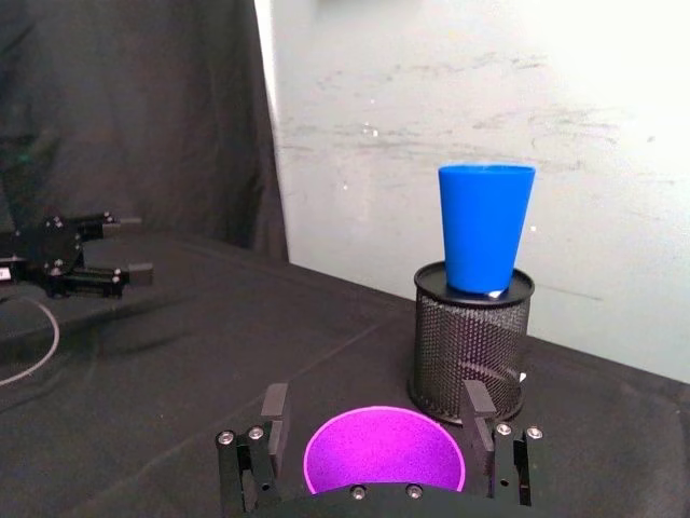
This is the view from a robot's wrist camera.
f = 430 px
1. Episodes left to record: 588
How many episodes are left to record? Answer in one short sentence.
There are 588 episodes left to record.
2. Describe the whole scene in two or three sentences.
A gripper with black fingers is at a bright purple cup-like object over a dark, cloth-like surface. Beyond it, a blue cup sits on top of a black mesh holder, near a scuffed pale wall. Another black gripper reaches in from the left, in front of a dark curtain.
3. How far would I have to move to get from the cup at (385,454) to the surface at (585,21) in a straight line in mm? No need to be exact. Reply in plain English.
Close to 604 millimeters.
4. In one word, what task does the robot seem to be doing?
Stacking
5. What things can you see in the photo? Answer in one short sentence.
I can see a blue cup, a black mesh holder, a round purple object that looks like a cup, black gripper fingers and another robot gripper.
